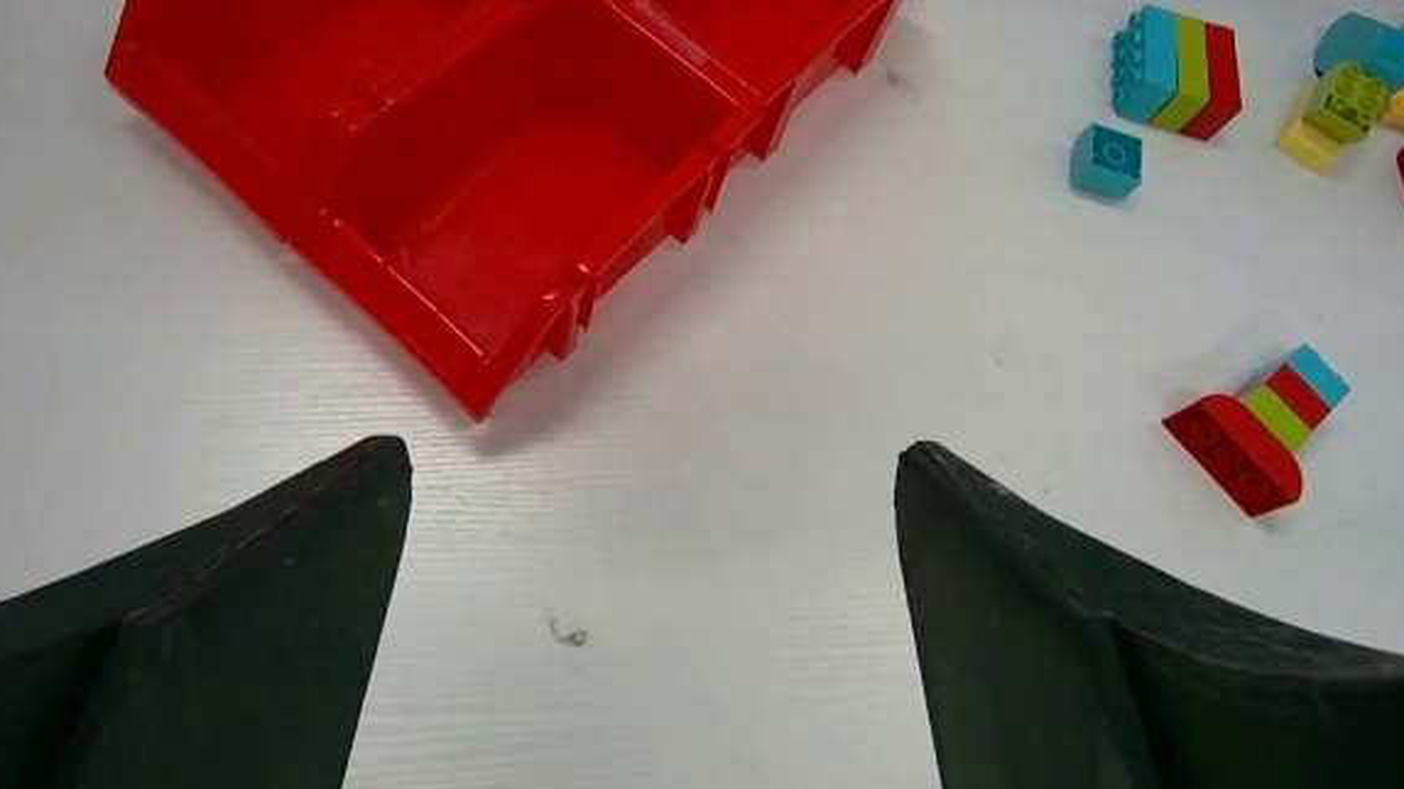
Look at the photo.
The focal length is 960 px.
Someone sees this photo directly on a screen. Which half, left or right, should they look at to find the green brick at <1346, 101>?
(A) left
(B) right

(B) right

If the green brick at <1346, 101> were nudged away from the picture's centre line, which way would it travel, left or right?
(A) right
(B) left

(A) right

